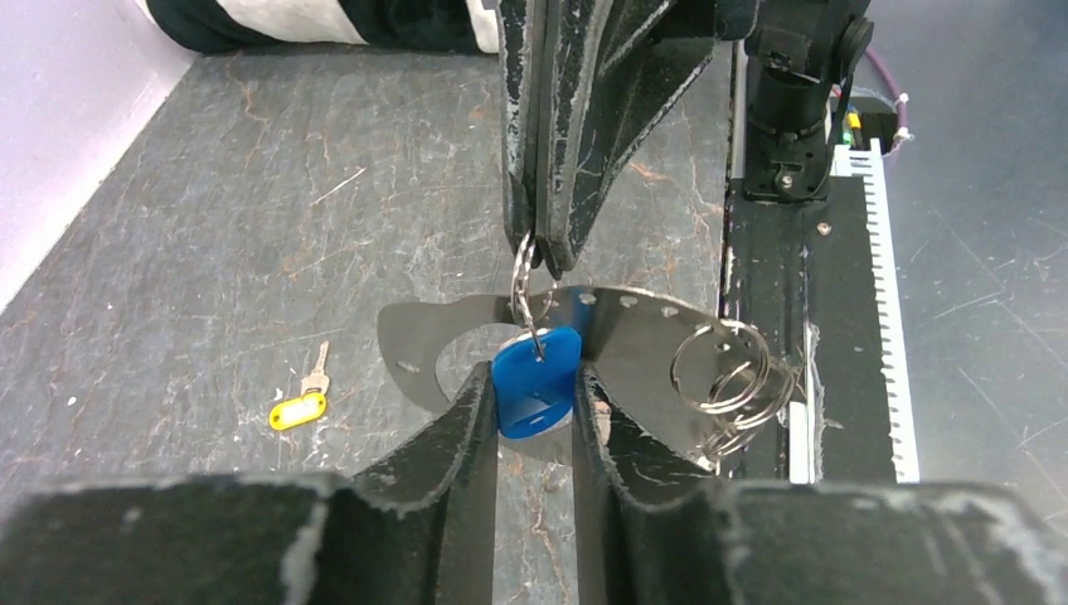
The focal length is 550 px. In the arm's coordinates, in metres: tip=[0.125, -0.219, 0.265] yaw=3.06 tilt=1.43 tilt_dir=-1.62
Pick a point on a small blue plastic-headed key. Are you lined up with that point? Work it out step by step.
Small blue plastic-headed key: pixel (532, 381)
Spot straight below the gripper: (603, 525)
Error right in the image ~ 0.002 m
Error up in the image ~ -0.008 m (measured parallel to the ground, though from here the point appears above the landing spot)
Image right, in the arm's axes = (cos(yaw), sin(yaw)) = (cos(3.06), sin(3.06)) = (-0.997, 0.082)
Image up, in the arm's axes = (-sin(yaw), cos(yaw)) = (-0.082, -0.997)
Move = error right * image right + error up * image up = 0.002 * (-0.997, 0.082) + (-0.008) * (-0.082, -0.997) = (-0.001, 0.008) m
New position = tip + move = (0.125, -0.219) + (-0.001, 0.008) = (0.124, -0.211) m
Length of the move = sqrt((-0.001)**2 + 0.008**2) = 0.008 m
Lined up (within 0.02 m)? 0.008 < 0.02, so yes
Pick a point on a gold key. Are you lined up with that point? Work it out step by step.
Gold key: pixel (316, 381)
Spot straight below the gripper: (603, 525)
Error right in the image ~ -0.233 m
Error up in the image ~ 0.119 m
Image right, in the arm's axes = (cos(yaw), sin(yaw)) = (cos(3.06), sin(3.06)) = (-0.997, 0.082)
Image up, in the arm's axes = (-sin(yaw), cos(yaw)) = (-0.082, -0.997)
Move = error right * image right + error up * image up = -0.233 * (-0.997, 0.082) + 0.119 * (-0.082, -0.997) = (0.223, -0.138) m
New position = tip + move = (0.125, -0.219) + (0.223, -0.138) = (0.348, -0.357) m
Length of the move = sqrt(0.223**2 + (-0.138)**2) = 0.262 m
Lined up (within 0.02 m)? 0.262 >= 0.02, so no
